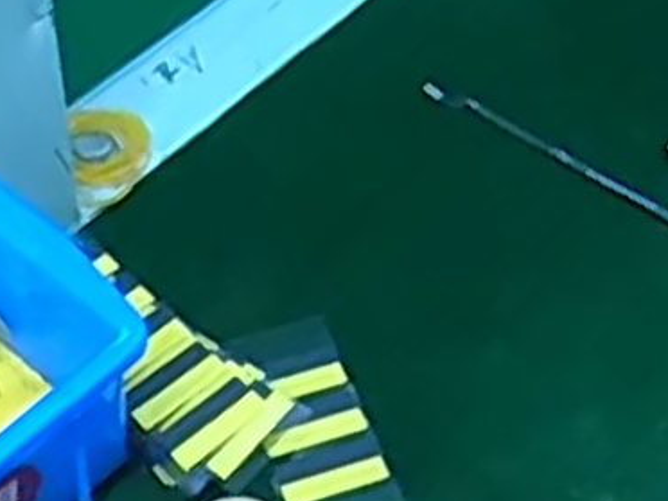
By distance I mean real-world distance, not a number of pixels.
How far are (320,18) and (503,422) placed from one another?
183 mm

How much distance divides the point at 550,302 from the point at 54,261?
6.36 inches

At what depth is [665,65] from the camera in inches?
20.14

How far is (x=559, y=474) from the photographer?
39.3 centimetres

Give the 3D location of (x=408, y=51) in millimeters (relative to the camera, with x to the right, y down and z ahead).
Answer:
(28, -75, 505)

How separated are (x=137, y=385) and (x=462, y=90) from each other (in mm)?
169

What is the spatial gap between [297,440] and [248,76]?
0.155 meters

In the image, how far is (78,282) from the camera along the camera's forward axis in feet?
1.144

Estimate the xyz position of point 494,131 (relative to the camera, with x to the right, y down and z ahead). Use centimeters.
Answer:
(5.8, -4.3, 48.4)

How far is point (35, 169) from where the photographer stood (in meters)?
0.410

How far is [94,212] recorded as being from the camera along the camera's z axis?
1.464 feet

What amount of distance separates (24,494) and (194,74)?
0.645ft

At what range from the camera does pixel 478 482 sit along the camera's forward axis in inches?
15.40

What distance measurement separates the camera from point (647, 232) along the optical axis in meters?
0.455

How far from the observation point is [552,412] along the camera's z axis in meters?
0.404

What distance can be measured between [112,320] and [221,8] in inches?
8.24

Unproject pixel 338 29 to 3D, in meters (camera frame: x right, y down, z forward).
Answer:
(0.002, -0.084, 0.511)

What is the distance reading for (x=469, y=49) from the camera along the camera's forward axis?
0.515 metres
